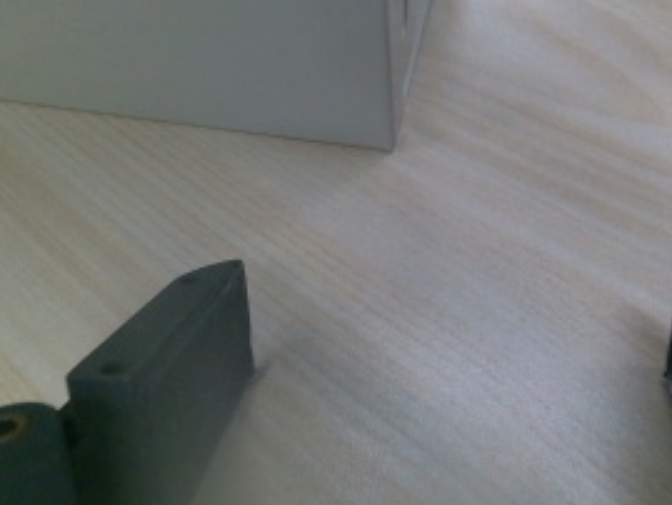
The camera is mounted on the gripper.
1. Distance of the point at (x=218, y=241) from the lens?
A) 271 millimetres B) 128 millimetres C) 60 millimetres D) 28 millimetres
B
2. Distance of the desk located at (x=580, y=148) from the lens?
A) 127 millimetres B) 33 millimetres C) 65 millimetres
A
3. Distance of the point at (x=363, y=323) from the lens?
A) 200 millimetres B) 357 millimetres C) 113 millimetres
C
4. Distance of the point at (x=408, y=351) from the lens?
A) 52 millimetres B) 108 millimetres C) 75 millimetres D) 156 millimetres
B
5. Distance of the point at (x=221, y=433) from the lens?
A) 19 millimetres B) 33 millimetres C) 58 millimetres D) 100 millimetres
D
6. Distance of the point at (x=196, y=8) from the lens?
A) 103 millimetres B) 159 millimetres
A
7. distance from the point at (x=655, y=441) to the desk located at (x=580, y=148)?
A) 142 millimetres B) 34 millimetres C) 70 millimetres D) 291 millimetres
C
